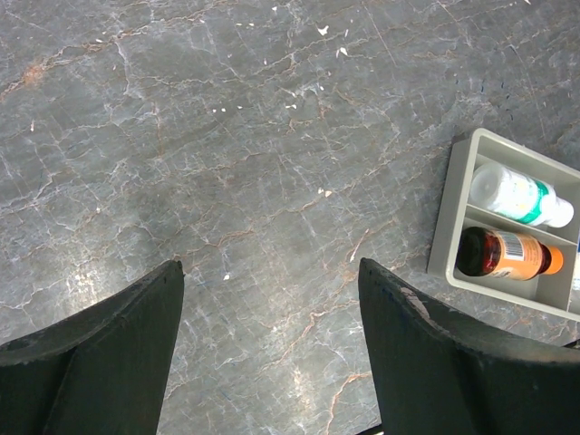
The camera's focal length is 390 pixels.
**how much further forward from the jaw tips to the small bottle seen at 498,254
I need it in cm. Reply in plain English.**
Projected onto the approach axis, the distance from the fingertips to the small bottle seen at 498,254 comes to 10.7 centimeters.

**Is the small bottle seen at 498,254 sitting left or right of the fingertips? Reply in plain English.**
To grasp the small bottle seen at 498,254, the jaws have to slide right.

